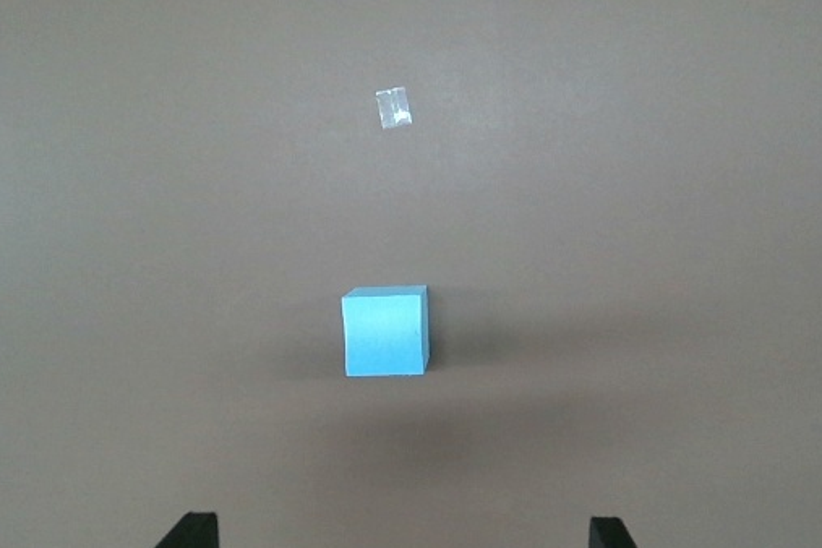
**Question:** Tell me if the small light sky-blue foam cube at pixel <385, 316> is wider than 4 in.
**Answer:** no

